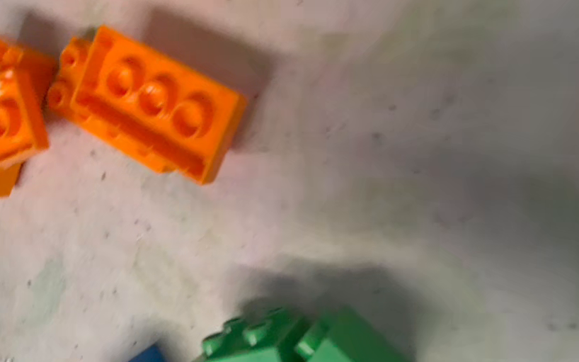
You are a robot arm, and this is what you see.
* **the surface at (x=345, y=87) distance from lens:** 6.7 inches
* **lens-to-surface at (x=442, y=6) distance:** 6.3 inches
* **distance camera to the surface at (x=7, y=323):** 8.8 inches
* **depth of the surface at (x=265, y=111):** 7.1 inches
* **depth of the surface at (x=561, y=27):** 5.9 inches
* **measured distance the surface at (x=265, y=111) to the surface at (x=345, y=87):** 1.2 inches
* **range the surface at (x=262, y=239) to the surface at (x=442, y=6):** 3.9 inches
